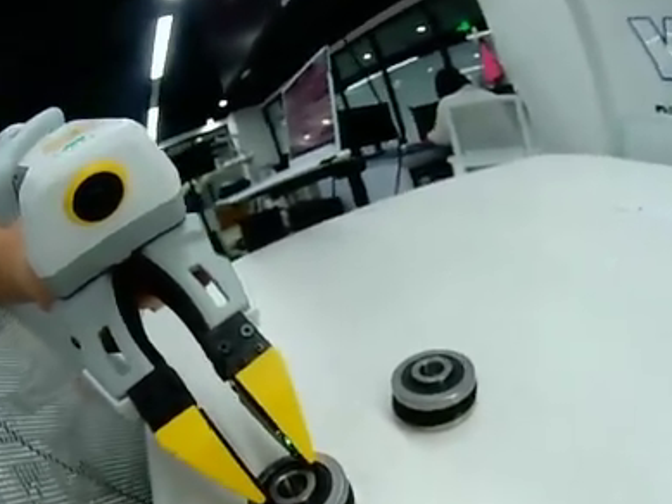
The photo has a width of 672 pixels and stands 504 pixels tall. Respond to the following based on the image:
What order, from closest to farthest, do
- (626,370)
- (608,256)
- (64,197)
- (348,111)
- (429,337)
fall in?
(64,197)
(626,370)
(429,337)
(608,256)
(348,111)

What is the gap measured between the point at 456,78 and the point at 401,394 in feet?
7.077

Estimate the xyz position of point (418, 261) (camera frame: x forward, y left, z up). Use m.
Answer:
(0.365, -0.084, -0.008)

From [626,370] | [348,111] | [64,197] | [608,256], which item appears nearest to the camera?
[64,197]

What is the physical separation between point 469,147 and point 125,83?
320.8 cm

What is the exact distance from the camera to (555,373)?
0.161 metres

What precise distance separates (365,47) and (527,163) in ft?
11.685

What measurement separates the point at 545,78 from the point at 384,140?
4.145 feet

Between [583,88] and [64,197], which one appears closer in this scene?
[64,197]

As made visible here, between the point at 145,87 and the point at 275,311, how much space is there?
3968 mm

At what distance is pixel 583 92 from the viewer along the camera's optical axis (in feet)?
5.608

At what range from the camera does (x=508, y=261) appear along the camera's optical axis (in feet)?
1.020

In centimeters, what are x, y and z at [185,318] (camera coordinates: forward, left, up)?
(15.2, 6.7, -2.7)

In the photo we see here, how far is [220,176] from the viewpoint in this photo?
3506mm

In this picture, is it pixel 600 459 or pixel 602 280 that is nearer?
pixel 600 459

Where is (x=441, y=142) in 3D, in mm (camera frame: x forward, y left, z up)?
(2012, -600, 662)

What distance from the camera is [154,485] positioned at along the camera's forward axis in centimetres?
15.5

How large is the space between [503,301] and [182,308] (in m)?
0.214

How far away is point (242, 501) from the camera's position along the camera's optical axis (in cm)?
13.5

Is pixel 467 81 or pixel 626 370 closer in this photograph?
pixel 626 370

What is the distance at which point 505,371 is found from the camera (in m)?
0.175

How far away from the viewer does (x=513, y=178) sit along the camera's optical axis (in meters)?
0.699

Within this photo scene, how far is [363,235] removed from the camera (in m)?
0.519
